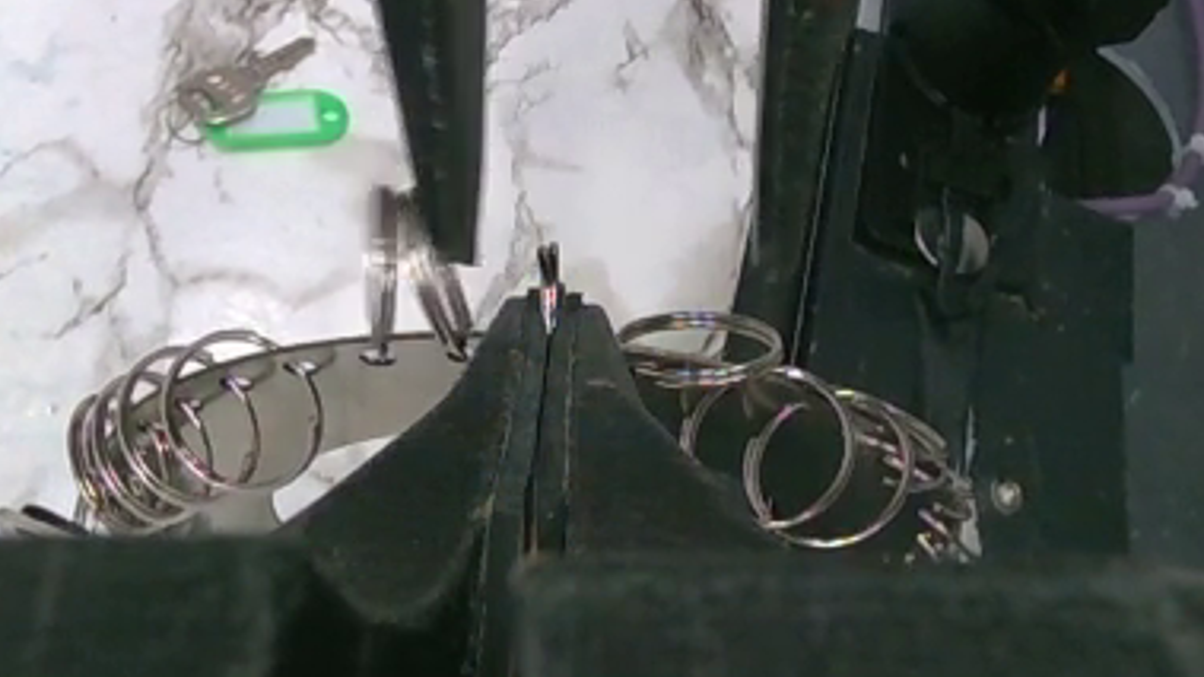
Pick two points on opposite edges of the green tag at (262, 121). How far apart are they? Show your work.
Actual size ≈ 4.8 cm
Endpoints: (204, 127), (346, 114)
Size in the image = √((346 − 204)² + (127 − 114)²) = 143 px
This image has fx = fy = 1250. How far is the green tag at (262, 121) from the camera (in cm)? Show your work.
Distance from the camera = focal length × actual size ÷ size in the image = 1250 × 4.8 ÷ 143 = 42.0 cm
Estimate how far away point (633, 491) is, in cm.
9.0
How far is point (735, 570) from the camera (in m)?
0.034
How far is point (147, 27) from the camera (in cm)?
43.3
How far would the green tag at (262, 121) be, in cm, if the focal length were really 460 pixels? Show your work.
Distance from the camera = focal length × actual size ÷ size in the image = 460 × 4.8 ÷ 143 = 15.4 cm
